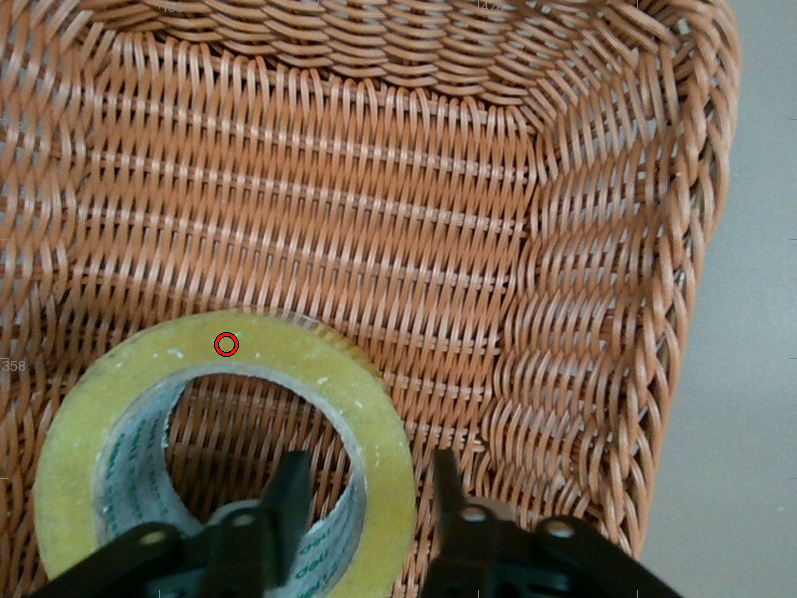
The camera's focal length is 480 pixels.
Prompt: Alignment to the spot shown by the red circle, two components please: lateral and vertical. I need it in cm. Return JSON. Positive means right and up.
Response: {"right_cm": -4.0, "up_cm": 5.0}

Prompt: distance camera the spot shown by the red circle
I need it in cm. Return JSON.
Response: {"result_cm": 13.9}

